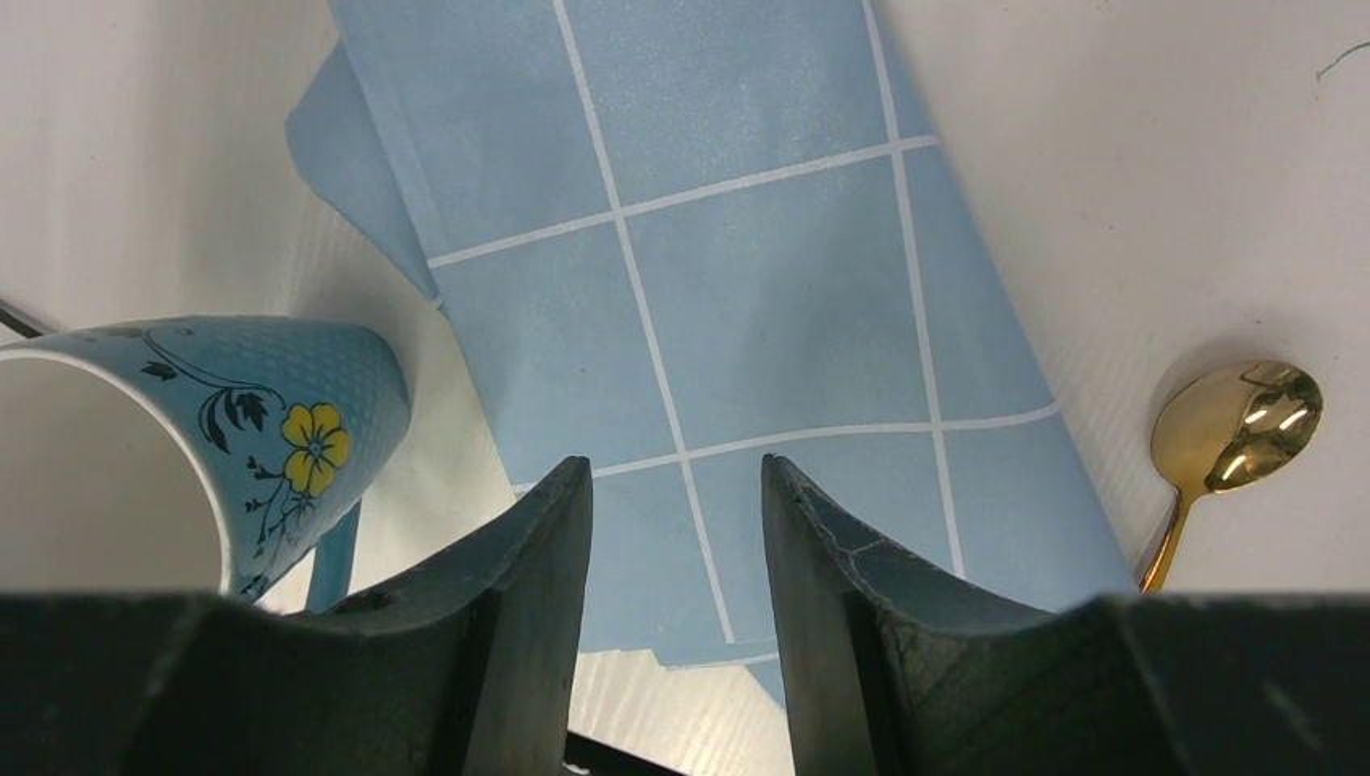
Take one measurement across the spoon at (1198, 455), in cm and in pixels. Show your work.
Actual size ≈ 2.9 cm
Opposite edges: (1160, 416), (1231, 489)
Size in the image = √((1231 - 1160)² + (489 - 416)²) = 102 px
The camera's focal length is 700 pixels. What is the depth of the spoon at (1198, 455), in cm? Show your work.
Depth = focal length · actual size / size in the image = 700 · 2.9 / 102 = 19.9 cm
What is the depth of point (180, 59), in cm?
23.3
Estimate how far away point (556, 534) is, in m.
0.104
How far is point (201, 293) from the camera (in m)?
0.257
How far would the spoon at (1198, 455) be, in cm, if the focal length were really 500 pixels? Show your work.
Depth = focal length · actual size / size in the image = 500 · 2.9 / 102 = 14.2 cm
